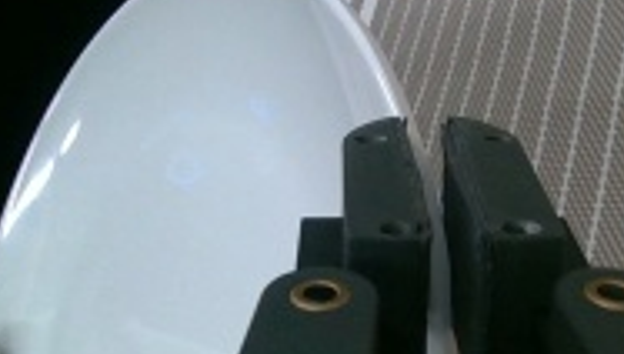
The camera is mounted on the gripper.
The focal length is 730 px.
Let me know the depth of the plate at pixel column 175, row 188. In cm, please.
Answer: 21
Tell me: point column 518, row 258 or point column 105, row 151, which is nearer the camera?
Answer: point column 518, row 258
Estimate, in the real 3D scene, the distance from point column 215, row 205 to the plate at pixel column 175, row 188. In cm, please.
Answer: 2
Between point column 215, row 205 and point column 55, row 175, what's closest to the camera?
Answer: point column 215, row 205
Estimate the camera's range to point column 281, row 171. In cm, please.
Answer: 18
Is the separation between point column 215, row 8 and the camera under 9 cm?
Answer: no
